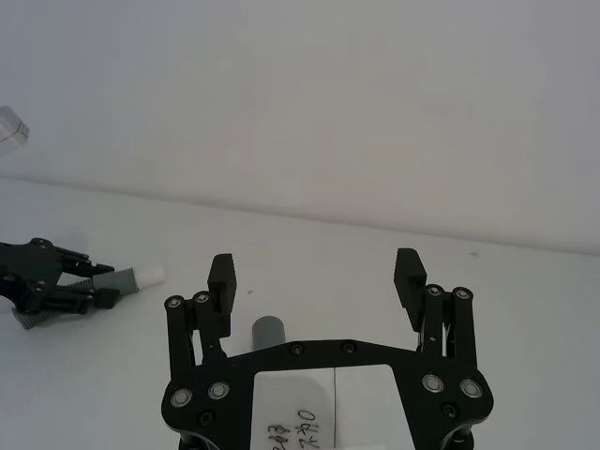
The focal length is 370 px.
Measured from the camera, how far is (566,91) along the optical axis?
1.154ft

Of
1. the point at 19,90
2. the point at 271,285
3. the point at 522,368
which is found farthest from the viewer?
the point at 19,90

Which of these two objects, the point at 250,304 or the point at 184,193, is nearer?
the point at 250,304

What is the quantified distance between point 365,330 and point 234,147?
0.267m

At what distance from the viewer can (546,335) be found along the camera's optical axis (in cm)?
34.1

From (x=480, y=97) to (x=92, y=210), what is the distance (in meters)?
0.482

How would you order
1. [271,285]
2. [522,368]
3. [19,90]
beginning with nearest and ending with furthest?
[522,368], [271,285], [19,90]

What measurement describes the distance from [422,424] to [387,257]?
0.337 metres

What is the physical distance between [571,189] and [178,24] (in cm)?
46.5

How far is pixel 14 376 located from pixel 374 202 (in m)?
0.387

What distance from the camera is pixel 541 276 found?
41.0 centimetres

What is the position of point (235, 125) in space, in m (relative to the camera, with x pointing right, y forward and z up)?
(-0.079, 0.439, 0.119)

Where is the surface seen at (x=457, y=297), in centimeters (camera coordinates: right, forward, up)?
(6.2, 14.6, -2.9)

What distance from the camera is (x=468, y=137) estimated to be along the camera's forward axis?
1.289ft

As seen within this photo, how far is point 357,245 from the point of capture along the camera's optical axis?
1.455 ft

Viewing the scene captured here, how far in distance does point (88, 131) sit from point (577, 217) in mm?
617

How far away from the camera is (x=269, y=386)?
0.107 meters

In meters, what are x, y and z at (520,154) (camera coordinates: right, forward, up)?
(0.236, 0.393, 0.076)

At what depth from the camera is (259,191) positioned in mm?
486

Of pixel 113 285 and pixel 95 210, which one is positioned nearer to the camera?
pixel 113 285

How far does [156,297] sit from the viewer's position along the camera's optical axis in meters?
0.358

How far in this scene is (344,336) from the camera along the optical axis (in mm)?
331

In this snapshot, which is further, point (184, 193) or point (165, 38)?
point (184, 193)
